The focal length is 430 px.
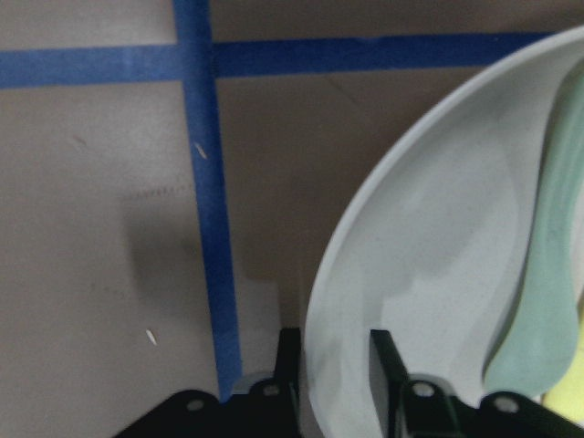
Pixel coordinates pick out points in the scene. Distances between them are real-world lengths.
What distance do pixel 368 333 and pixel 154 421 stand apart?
0.104 metres

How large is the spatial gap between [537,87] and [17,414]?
0.781 ft

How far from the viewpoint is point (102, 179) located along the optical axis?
0.143m

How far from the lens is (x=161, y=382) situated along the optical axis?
0.596ft

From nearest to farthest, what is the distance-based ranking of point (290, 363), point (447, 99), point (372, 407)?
point (290, 363)
point (447, 99)
point (372, 407)

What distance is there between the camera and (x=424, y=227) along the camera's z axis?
0.166 metres

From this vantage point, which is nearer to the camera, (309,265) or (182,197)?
(182,197)

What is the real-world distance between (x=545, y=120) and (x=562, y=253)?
58 millimetres

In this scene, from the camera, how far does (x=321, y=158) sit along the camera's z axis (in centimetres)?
15.5

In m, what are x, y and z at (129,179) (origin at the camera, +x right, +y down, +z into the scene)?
(-0.058, -0.013, 0.145)

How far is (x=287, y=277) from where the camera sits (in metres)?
0.172

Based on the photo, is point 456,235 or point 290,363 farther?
point 456,235

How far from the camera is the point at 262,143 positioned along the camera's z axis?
14.8cm

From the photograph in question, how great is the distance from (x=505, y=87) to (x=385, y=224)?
6.3 cm

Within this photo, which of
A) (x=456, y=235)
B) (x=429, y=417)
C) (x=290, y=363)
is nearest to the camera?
(x=429, y=417)

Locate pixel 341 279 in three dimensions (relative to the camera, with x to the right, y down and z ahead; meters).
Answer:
(0.017, 0.024, 0.169)

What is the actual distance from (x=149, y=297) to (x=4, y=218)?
56 millimetres

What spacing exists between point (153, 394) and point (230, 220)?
8.8 centimetres

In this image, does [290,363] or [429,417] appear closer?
[429,417]

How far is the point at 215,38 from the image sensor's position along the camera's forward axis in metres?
0.133

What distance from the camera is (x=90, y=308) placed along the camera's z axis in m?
0.162

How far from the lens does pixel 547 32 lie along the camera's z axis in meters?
0.150

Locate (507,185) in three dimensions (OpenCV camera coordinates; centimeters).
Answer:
(8.0, -1.3, 16.4)
